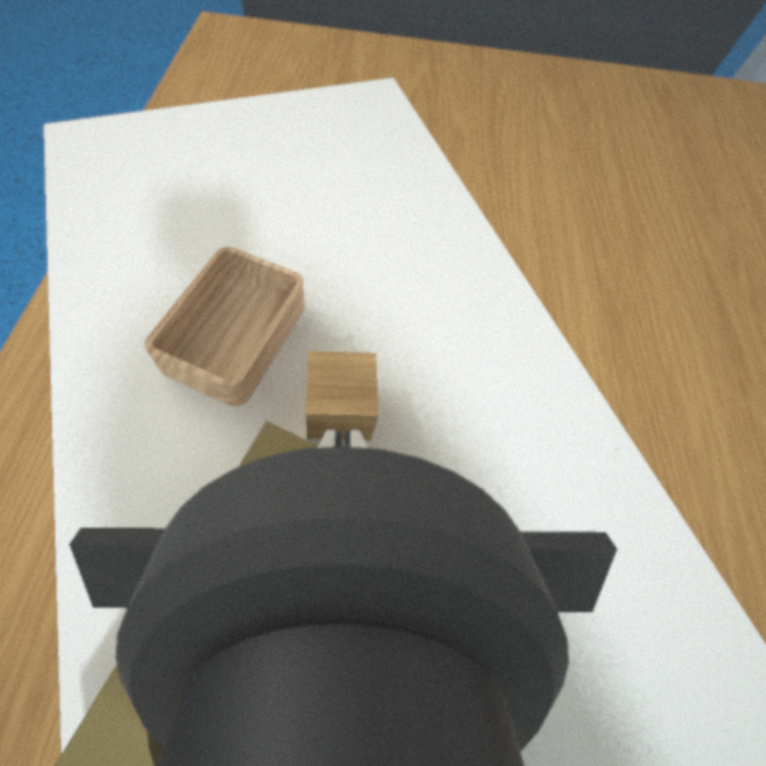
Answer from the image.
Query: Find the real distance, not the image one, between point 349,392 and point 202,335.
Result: 87 mm.
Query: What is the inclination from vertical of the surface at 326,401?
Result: 90°.
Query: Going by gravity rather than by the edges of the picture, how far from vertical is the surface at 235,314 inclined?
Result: 90°.
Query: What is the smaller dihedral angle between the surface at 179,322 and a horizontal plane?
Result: 89°.
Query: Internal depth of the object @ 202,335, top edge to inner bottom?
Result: 18 mm.
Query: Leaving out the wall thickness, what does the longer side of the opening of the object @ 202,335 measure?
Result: 64 mm.
